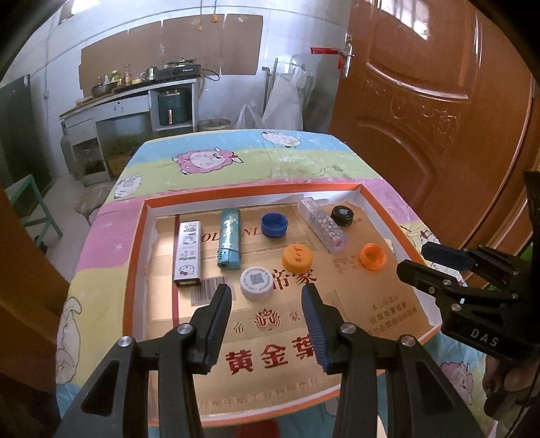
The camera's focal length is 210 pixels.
(1) gripper aperture needed for the blue cap at <274, 224>?
Solution: 3.1 cm
(2) gripper aperture needed for the yellow-orange cap at <297, 257>?
Solution: 2.9 cm
